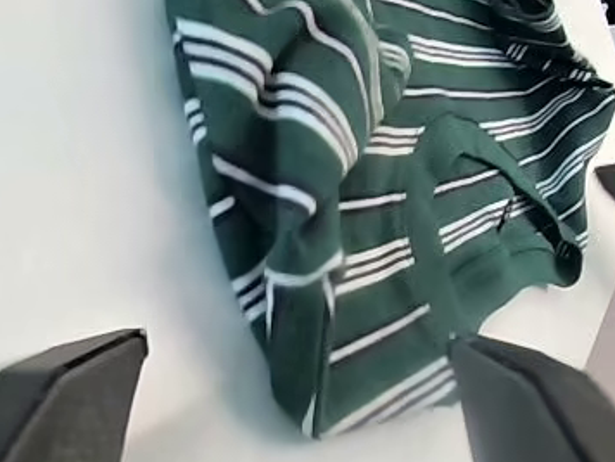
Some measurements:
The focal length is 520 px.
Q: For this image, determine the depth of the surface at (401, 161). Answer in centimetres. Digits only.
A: 20.7
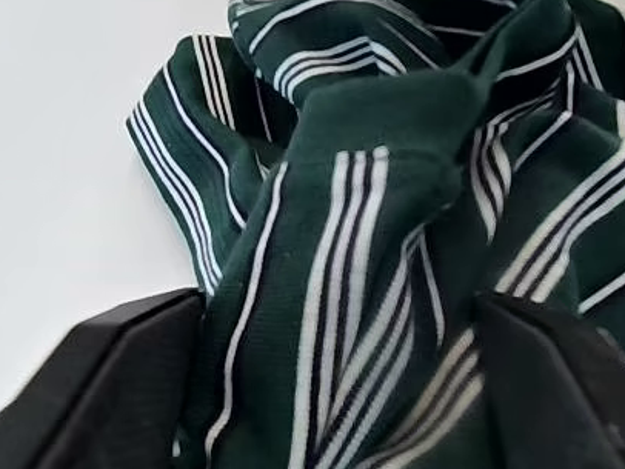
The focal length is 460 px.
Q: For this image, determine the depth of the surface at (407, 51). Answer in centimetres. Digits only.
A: 12.5
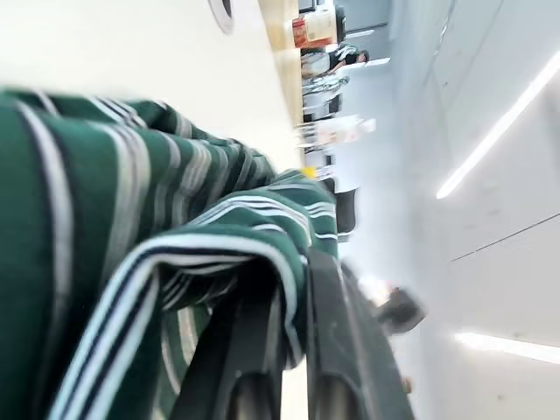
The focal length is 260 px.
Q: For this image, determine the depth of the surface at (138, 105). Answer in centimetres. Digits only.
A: 10.0
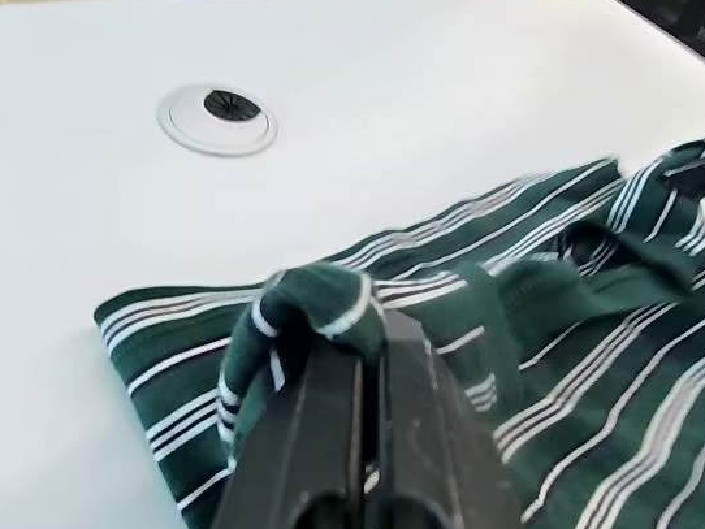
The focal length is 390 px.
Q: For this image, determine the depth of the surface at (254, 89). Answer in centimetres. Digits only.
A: 24.9
